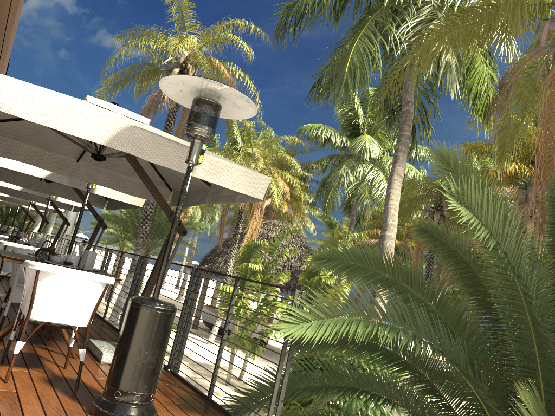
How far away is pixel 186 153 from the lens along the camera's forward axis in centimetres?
372

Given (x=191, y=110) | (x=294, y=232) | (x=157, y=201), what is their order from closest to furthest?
1. (x=191, y=110)
2. (x=157, y=201)
3. (x=294, y=232)

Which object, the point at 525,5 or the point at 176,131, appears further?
the point at 176,131

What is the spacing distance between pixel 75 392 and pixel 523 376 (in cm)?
343

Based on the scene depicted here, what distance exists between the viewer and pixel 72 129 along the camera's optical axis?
10.8ft

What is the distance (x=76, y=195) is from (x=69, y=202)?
993mm

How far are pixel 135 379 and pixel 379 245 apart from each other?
896 centimetres

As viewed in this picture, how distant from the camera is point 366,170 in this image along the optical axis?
29.8m

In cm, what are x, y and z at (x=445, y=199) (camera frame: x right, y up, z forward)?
(685, -3, 1957)

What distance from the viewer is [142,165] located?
5.56 m

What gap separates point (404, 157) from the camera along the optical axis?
11.7 meters

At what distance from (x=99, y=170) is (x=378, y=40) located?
7.88 metres

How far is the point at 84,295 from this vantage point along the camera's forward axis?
10.9 feet

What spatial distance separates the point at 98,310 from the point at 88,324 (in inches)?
805

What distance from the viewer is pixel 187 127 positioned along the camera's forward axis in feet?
10.6

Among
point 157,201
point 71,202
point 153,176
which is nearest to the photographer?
point 157,201

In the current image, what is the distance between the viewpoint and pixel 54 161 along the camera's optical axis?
17.7 feet

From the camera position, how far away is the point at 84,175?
557 centimetres

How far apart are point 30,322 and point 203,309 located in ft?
75.5

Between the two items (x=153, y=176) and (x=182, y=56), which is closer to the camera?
(x=153, y=176)

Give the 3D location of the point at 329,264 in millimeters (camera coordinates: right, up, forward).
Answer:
(511, -638, 4695)

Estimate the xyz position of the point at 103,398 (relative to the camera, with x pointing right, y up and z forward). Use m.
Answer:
(-1.04, -1.20, 2.88)

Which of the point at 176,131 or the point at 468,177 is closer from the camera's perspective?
the point at 468,177
